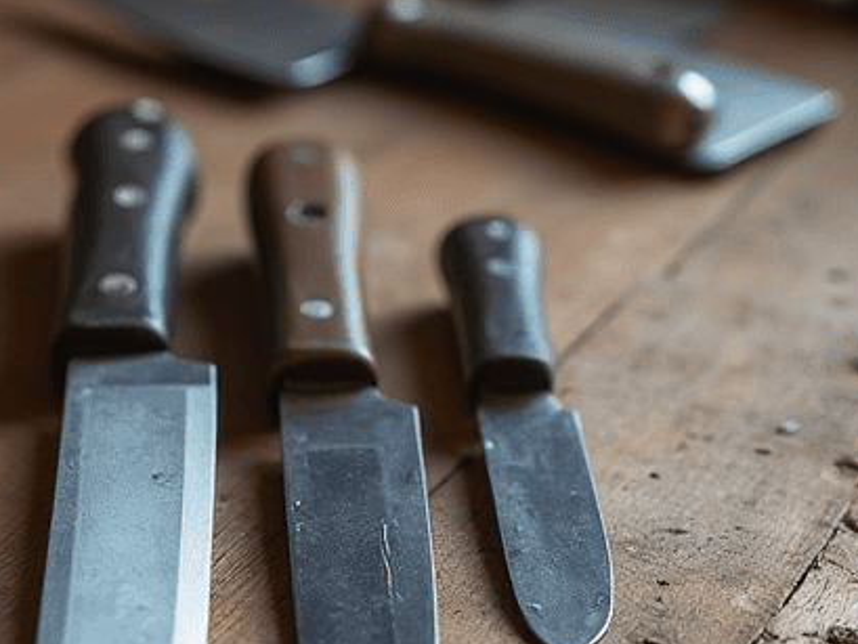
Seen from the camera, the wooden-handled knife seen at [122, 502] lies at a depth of 80.4 centimeters.
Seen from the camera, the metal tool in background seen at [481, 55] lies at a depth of 107.3 centimeters.
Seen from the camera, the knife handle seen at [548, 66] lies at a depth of 105.3 centimeters.
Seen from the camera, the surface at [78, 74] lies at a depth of 110.6 centimeters.
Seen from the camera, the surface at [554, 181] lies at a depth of 102.3 centimeters.
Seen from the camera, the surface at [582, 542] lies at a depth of 80.6 centimeters.
